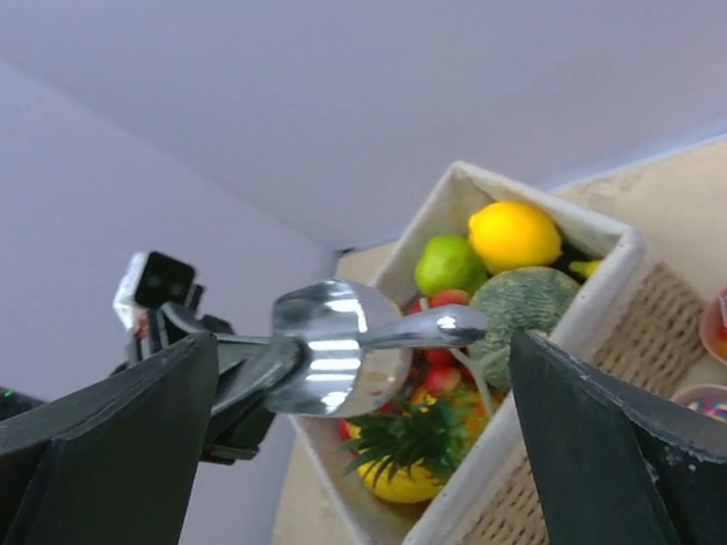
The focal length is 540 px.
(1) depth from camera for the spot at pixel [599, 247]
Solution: Looks like 47 centimeters.
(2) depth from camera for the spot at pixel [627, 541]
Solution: Looks like 8 centimeters.
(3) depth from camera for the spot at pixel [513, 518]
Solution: Looks like 47 centimeters.
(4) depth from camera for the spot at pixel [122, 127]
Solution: Looks like 84 centimeters.
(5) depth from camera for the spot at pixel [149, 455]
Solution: Looks like 10 centimeters.
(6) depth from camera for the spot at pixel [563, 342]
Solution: Looks like 40 centimeters.
